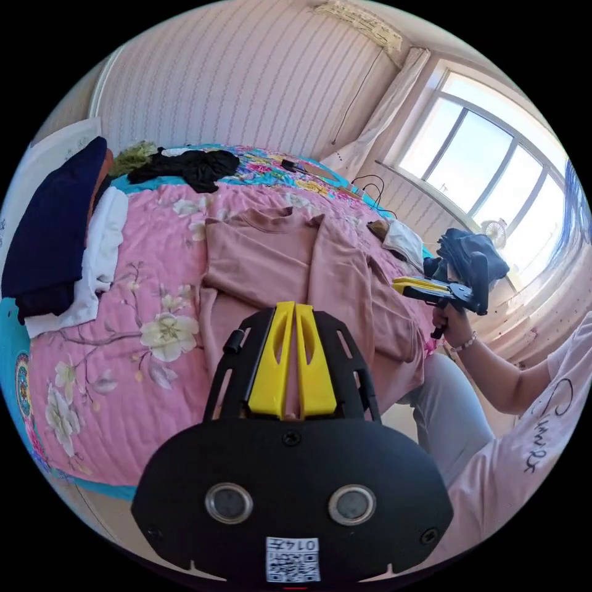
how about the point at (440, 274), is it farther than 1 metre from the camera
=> No
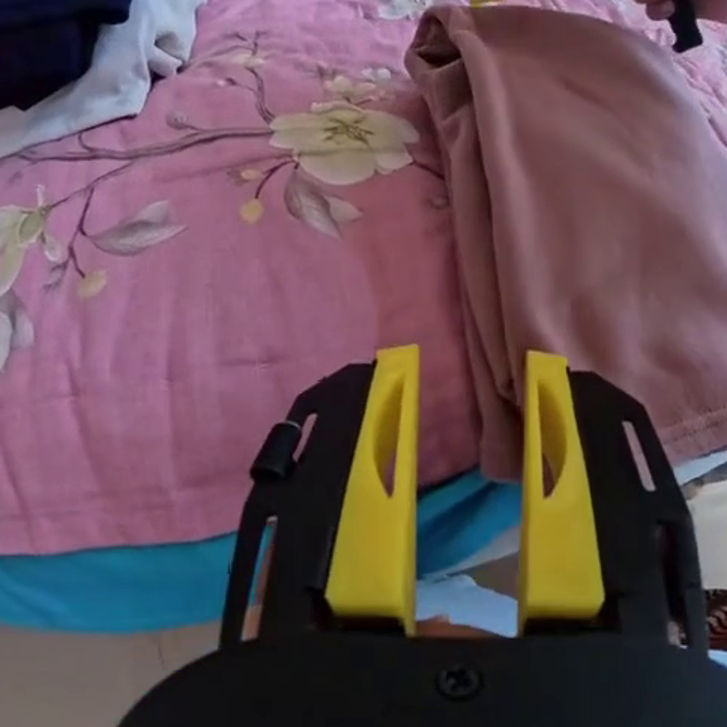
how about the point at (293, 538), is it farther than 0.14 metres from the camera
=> No
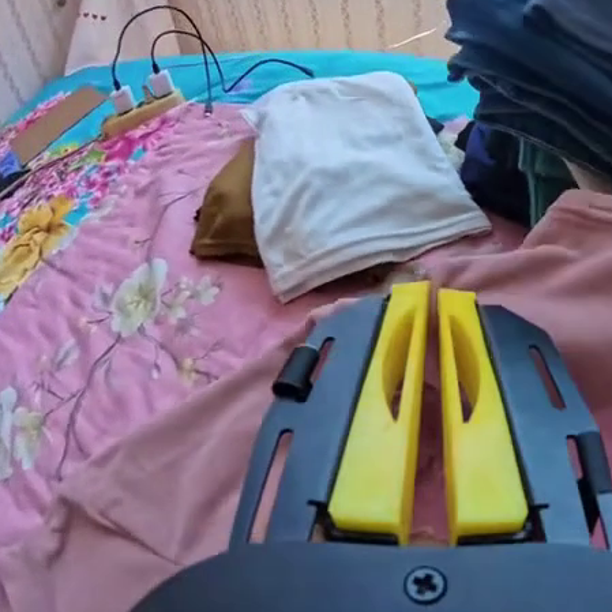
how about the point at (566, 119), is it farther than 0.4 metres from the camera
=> No
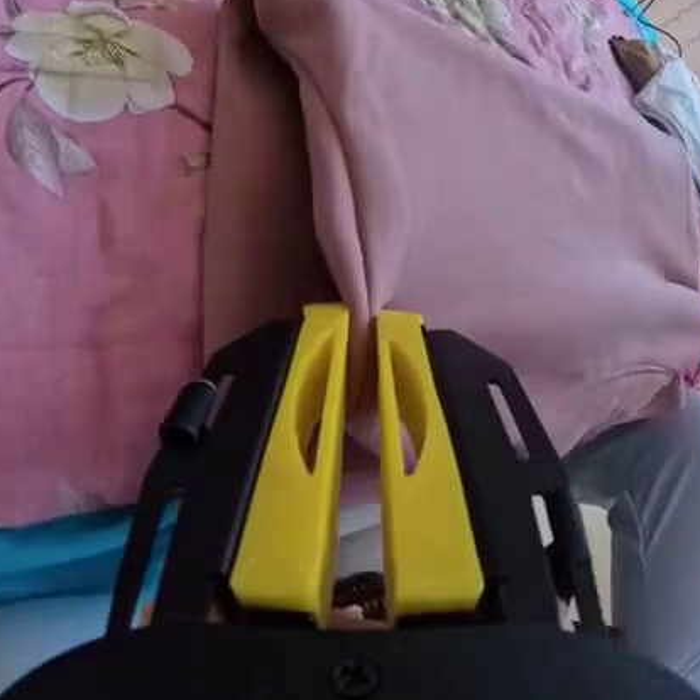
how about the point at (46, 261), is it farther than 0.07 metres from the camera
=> Yes
